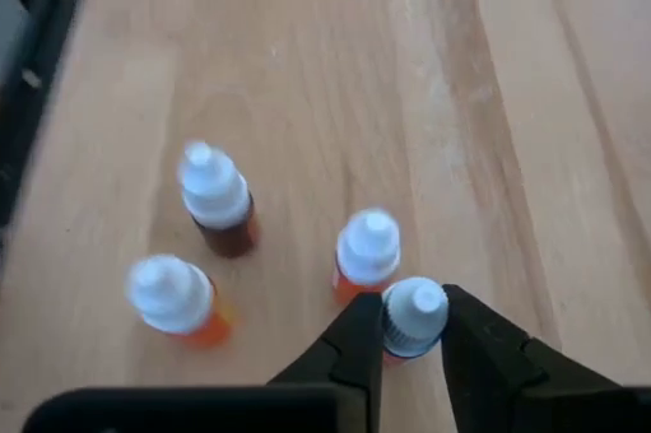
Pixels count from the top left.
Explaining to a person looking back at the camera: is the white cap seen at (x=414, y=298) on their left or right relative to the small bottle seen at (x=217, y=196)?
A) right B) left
B
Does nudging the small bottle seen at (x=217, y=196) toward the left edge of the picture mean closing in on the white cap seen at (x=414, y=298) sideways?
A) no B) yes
A
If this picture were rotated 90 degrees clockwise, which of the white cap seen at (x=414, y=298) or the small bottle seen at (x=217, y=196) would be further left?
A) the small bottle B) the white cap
B
